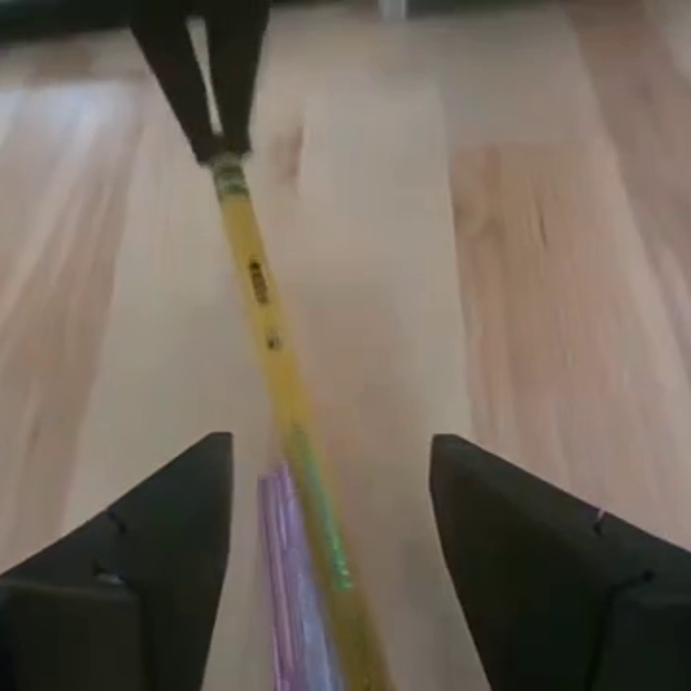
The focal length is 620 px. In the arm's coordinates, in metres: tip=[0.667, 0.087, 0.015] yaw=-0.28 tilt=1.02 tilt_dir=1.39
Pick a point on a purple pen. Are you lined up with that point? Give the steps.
Purple pen: pixel (283, 528)
Spot straight below the gripper: (343, 502)
Offset right in the picture: about -0.012 m
Offset up in the picture: about -0.005 m
Picture right, in the arm's axes = (cos(yaw), sin(yaw)) = (cos(-0.28), sin(-0.28)) = (0.961, -0.276)
Picture up, in the arm's axes = (-sin(yaw), cos(yaw)) = (0.276, 0.961)
Move = offset right * picture right + offset up * picture up = -0.012 * (0.961, -0.276) + (-0.005) * (0.276, 0.961) = (-0.013, -0.001) m
Goal = tip + move = (0.667, 0.087) + (-0.013, -0.001) = (0.654, 0.086) m
Length of the move = sqrt((-0.013)^2 + (-0.001)^2) = 0.013 m
Lined up (within 0.02 m)? 0.013 < 0.02, so yes
